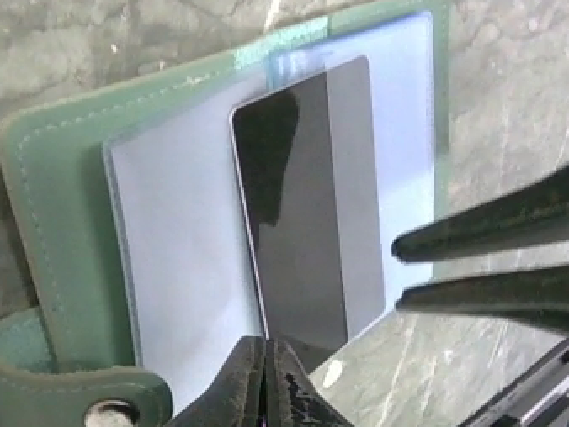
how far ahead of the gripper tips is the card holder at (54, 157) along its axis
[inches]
around 0.7 inches

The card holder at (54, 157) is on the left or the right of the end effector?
left

